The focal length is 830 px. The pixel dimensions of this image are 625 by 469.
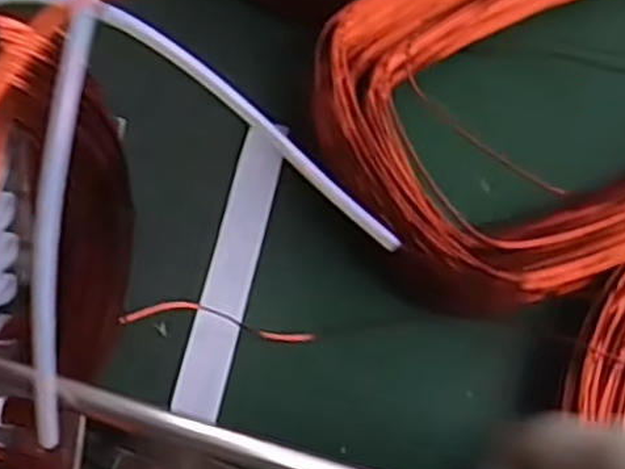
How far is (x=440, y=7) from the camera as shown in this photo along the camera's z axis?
0.279 metres

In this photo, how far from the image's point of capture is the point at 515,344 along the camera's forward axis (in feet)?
0.856

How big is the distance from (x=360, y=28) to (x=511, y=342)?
0.111 m

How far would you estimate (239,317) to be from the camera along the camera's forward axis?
10.65 inches

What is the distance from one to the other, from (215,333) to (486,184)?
105mm

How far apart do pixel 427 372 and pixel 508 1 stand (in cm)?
12.8

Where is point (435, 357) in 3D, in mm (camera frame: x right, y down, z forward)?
(39, 39, 262)

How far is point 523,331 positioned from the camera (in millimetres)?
262

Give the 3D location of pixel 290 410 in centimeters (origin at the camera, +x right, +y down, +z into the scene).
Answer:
(-0.7, 5.6, 26.2)

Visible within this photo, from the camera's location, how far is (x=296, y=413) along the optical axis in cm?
26.1

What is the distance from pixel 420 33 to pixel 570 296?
0.097 metres

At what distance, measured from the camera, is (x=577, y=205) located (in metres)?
0.275

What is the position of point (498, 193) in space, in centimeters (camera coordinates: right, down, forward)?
(6.2, -1.3, 28.6)

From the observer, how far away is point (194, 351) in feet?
0.873

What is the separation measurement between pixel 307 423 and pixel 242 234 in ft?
0.218

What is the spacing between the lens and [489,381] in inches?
10.11

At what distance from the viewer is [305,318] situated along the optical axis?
0.270 m

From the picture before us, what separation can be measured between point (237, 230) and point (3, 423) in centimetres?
10.7
